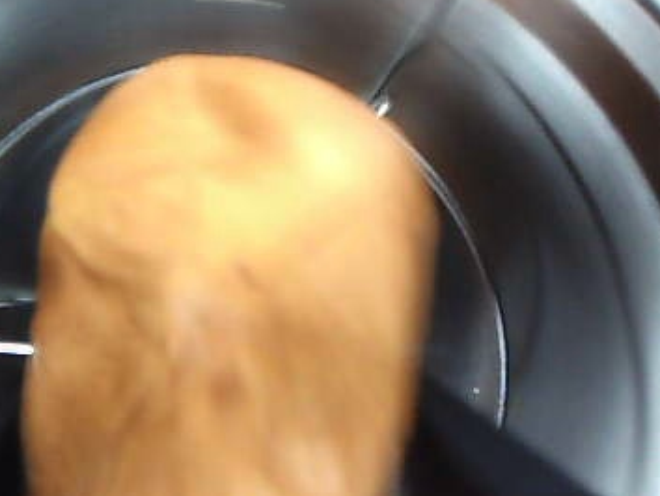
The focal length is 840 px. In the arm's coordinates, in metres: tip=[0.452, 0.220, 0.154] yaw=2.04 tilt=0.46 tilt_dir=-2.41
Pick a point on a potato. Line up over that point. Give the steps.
Potato: at (224, 344)
Spot straight below the gripper: (217, 393)
Error right in the image ~ 0.005 m
Error up in the image ~ 0.011 m
Image right, in the arm's axes = (cos(yaw), sin(yaw)) = (cos(2.04), sin(2.04)) = (-0.452, 0.892)
Image up, in the arm's axes = (-sin(yaw), cos(yaw)) = (-0.892, -0.452)
Move = error right * image right + error up * image up = 0.005 * (-0.452, 0.892) + 0.011 * (-0.892, -0.452) = (-0.012, -0.001) m
Goal = tip + move = (0.452, 0.220) + (-0.012, -0.001) = (0.440, 0.219) m
Distance to move = sqrt((-0.012)**2 + (-0.001)**2) = 0.012 m
Already lined up (within 0.02 m)? 0.012 < 0.02, so yes
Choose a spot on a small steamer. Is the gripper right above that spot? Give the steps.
Small steamer: at (644, 215)
Spot straight below the gripper: (217, 393)
Error right in the image ~ 0.056 m
Error up in the image ~ 0.026 m
Image right, in the arm's axes = (cos(yaw), sin(yaw)) = (cos(2.04), sin(2.04)) = (-0.452, 0.892)
Image up, in the arm's axes = (-sin(yaw), cos(yaw)) = (-0.892, -0.452)
Move = error right * image right + error up * image up = 0.056 * (-0.452, 0.892) + 0.026 * (-0.892, -0.452) = (-0.049, 0.038) m
Goal = tip + move = (0.452, 0.220) + (-0.049, 0.038) = (0.403, 0.258) m
Distance to move = sqrt((-0.049)**2 + 0.038**2) = 0.062 m
Lined up (within 0.02 m)? 0.062 >= 0.02, so no
